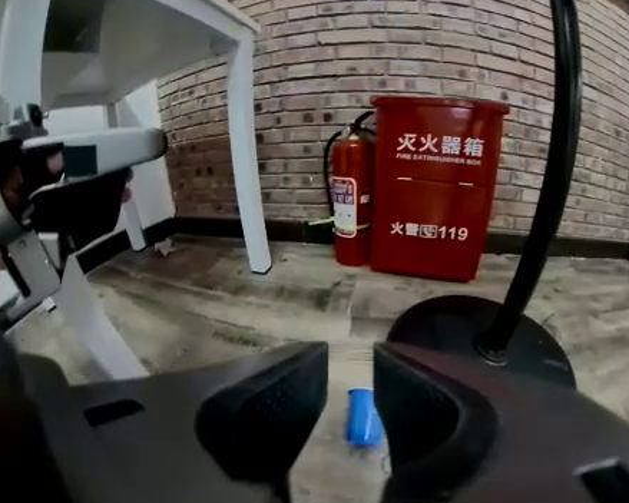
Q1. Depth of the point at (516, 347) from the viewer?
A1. ~11.6 in

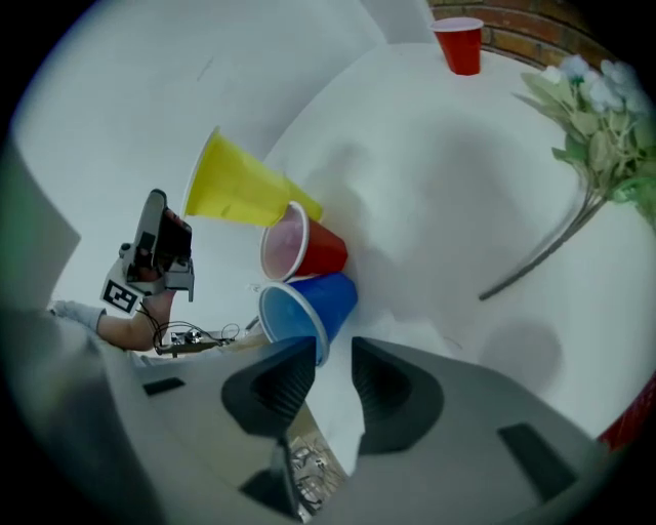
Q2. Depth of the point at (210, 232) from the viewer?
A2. ~24.7 in

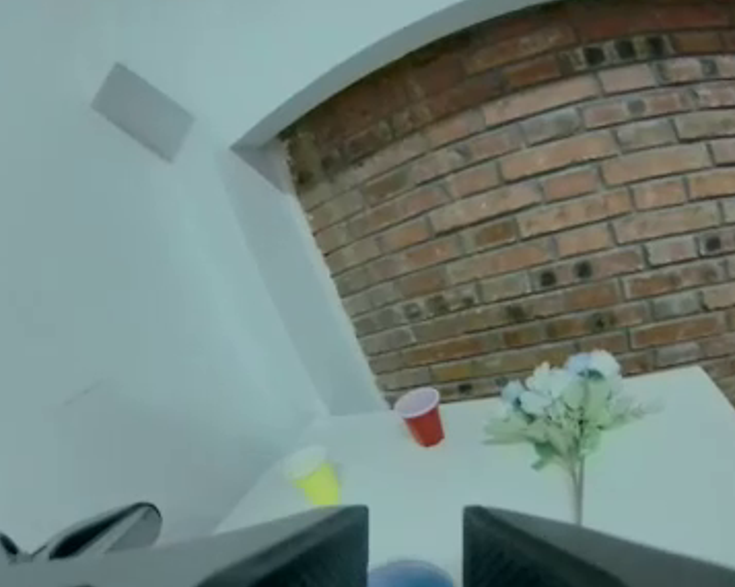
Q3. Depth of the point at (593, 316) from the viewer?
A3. ~21.9 in

